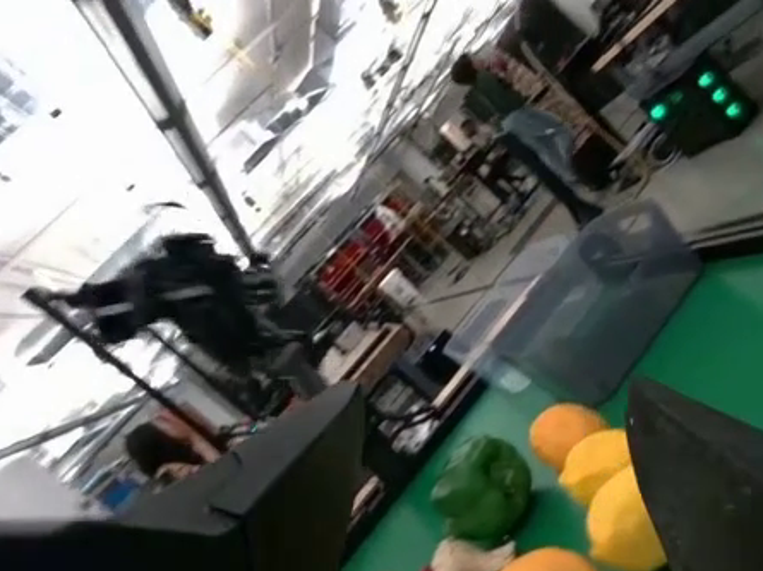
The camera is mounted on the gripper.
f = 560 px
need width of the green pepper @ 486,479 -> 0.076 m
